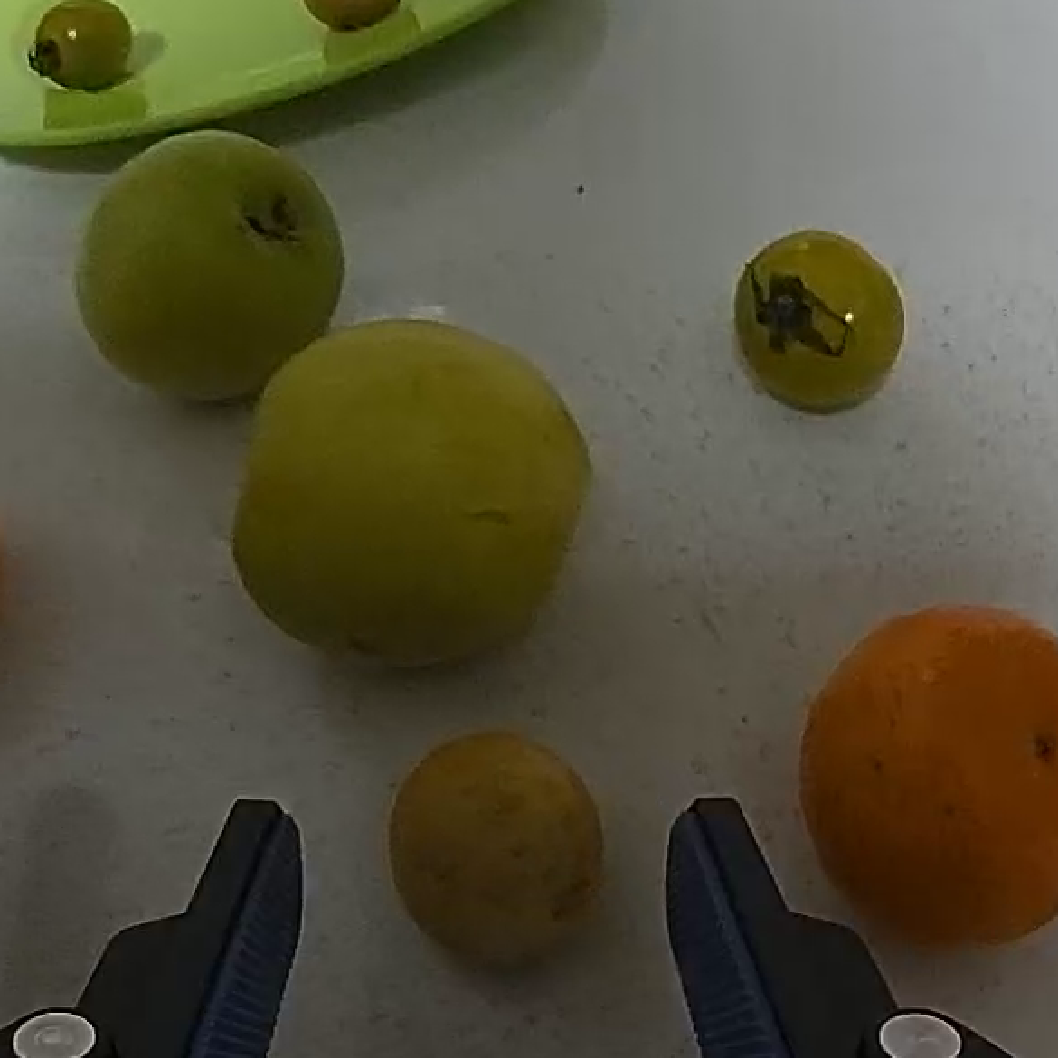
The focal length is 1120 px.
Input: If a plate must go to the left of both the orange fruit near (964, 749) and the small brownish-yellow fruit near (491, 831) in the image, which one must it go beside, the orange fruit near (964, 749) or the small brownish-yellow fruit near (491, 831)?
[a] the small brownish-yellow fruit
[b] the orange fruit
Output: a
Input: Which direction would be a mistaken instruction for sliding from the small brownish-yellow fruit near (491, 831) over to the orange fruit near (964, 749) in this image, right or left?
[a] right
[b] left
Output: b
